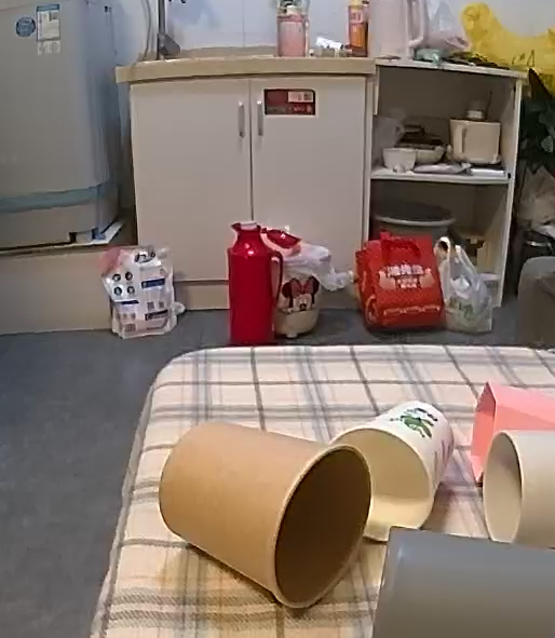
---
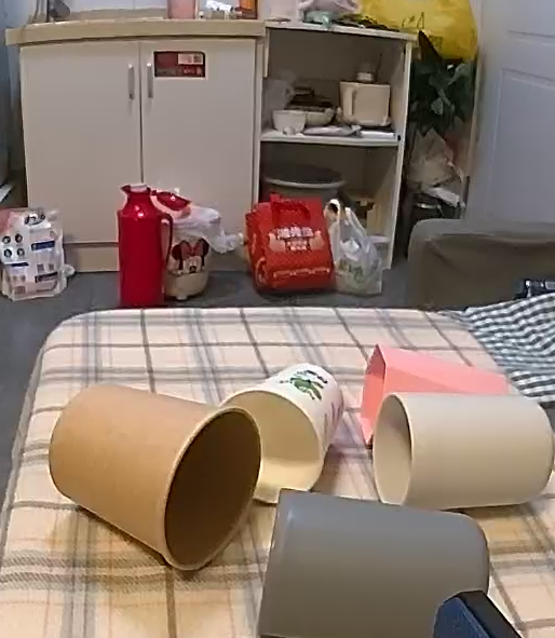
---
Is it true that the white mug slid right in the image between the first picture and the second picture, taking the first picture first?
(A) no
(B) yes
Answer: (A)
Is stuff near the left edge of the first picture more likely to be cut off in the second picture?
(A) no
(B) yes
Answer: (B)
